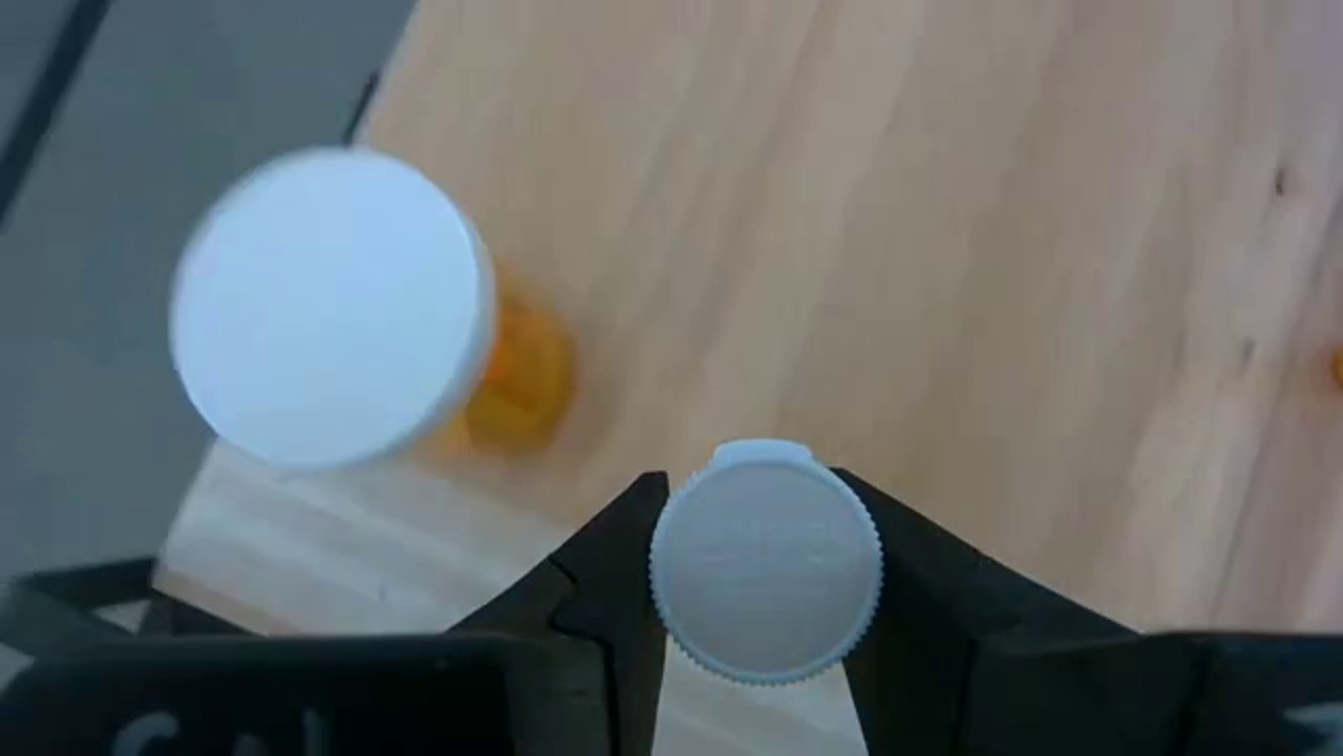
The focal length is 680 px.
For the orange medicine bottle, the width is 2.6 cm.
